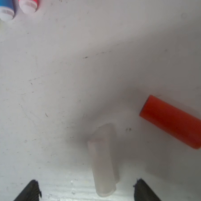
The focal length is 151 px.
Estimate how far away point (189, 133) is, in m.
0.09
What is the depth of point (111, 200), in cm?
11.7
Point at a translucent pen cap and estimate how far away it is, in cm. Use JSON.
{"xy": [103, 162], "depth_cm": 11.9}
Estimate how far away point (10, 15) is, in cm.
14.1
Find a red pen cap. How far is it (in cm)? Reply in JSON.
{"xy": [175, 121], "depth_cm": 9.1}
